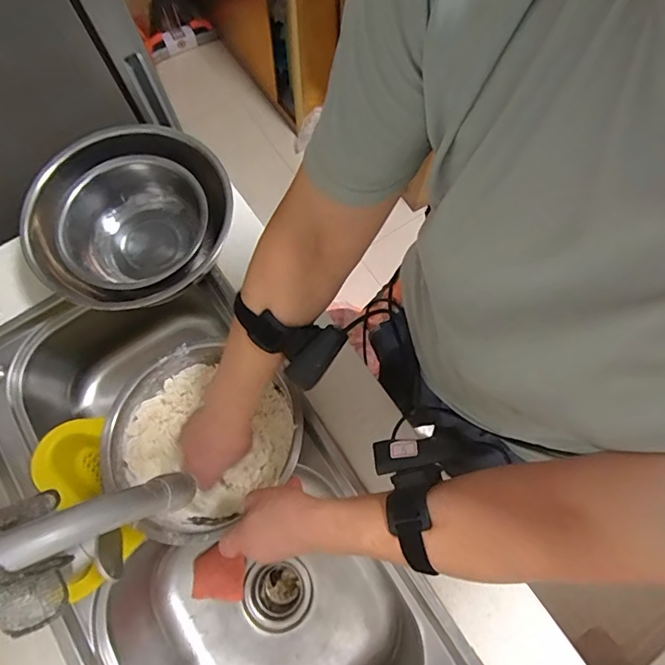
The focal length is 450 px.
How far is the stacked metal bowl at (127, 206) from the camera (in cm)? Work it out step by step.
Endpoints: (19, 217), (232, 217)
Physical span ≈ 30.3 cm
Apparent span = 232 - 19 = 213 px
Depth = focal length · physical span / apparent span = 450 · 30.3 / 213 = 64.0 cm
